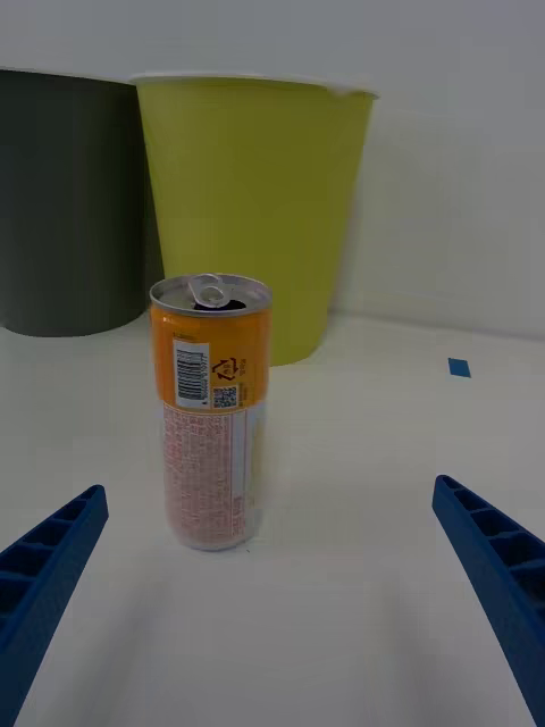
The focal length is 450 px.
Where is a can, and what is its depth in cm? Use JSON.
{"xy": [210, 352], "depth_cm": 17.3}
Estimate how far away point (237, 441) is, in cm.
19.7
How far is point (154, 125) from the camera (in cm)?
33.3
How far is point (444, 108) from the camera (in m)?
0.439
